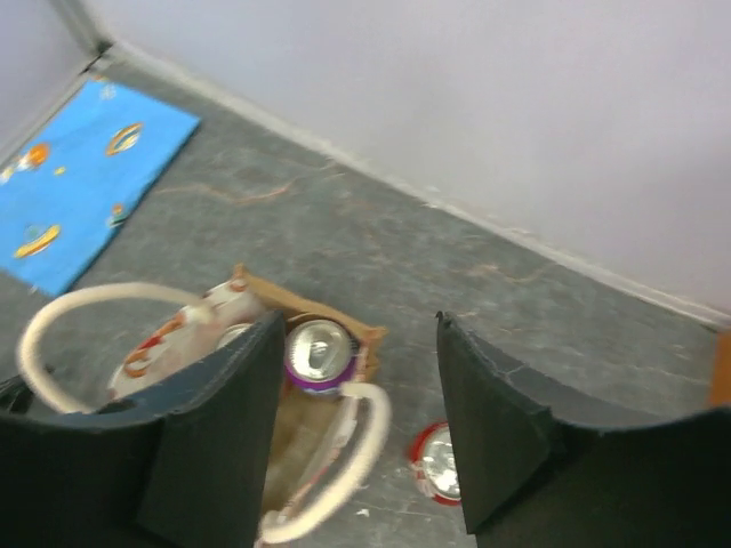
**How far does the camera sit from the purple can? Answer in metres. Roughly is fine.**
0.38

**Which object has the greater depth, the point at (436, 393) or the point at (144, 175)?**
point at (144, 175)

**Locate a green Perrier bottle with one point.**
No green Perrier bottle in view.

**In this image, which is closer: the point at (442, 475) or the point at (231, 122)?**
point at (442, 475)

